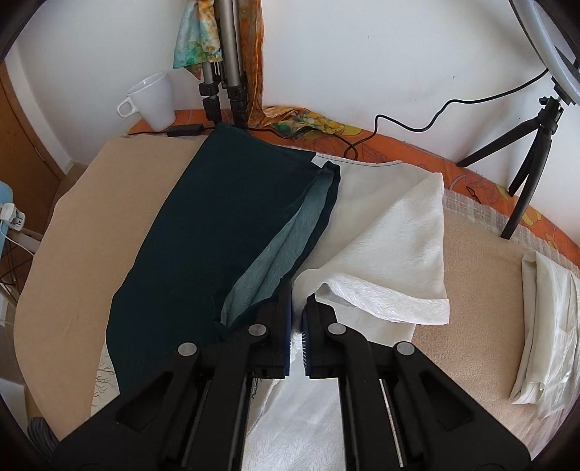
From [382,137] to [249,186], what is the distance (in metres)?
0.204

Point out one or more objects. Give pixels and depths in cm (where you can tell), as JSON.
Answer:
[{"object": "white fabric", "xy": [391, 261], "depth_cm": 15.1}, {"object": "folded white shirt", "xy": [543, 326]}, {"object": "white mug", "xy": [152, 101], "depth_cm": 27.5}, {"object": "tripod", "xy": [536, 120]}, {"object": "scarf", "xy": [202, 39]}]

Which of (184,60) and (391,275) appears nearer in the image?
(391,275)

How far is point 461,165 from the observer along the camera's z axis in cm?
25.7

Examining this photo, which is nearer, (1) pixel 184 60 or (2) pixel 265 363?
(2) pixel 265 363

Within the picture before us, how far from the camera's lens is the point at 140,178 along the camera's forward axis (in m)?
0.251

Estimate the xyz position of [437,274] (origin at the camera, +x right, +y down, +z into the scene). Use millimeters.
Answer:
(115, 35, 148)

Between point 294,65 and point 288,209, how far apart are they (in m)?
0.207

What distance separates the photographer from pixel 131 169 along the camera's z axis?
263 millimetres

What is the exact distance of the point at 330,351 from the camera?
0.073 m

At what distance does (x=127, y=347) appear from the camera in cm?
14.1

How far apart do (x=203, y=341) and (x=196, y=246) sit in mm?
86

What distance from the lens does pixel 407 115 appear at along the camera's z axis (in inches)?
9.68

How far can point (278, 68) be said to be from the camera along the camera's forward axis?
25.1 cm

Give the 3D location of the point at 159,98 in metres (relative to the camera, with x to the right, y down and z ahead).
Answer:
(-0.223, -0.221, 0.281)

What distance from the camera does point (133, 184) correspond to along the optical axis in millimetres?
246

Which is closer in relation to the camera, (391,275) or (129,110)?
(391,275)

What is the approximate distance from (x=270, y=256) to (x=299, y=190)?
0.071 metres
